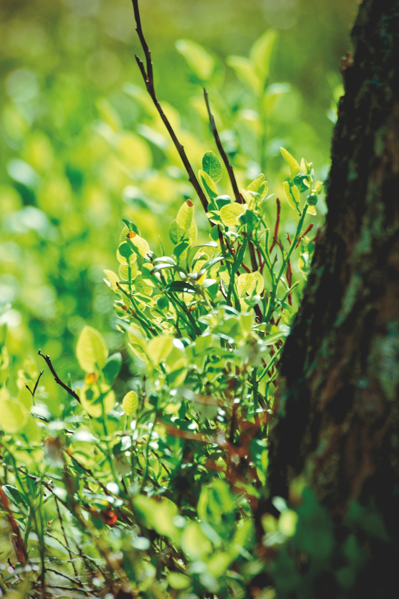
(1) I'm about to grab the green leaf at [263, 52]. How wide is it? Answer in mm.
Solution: 16
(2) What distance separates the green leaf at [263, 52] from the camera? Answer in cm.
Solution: 55.6
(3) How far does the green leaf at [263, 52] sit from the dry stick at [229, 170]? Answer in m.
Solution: 0.174
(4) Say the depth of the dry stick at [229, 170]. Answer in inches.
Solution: 16.9
